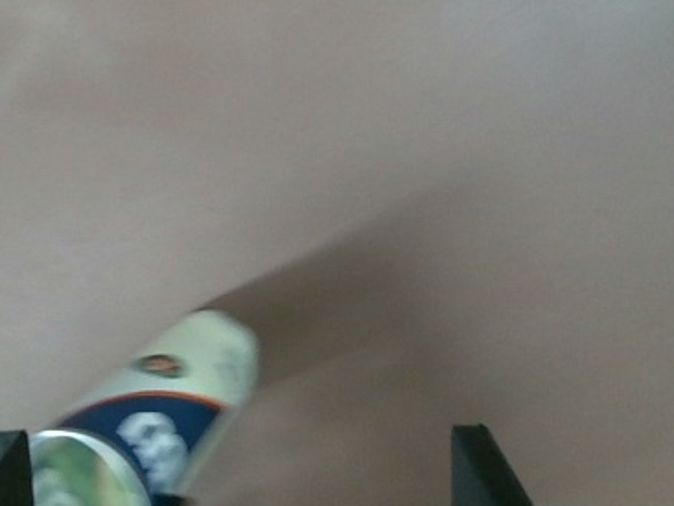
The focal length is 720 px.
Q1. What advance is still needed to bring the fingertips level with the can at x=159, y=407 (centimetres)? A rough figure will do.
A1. ~19 cm.

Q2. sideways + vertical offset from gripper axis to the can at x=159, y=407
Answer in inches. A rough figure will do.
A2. 2 in left, 3 in down.

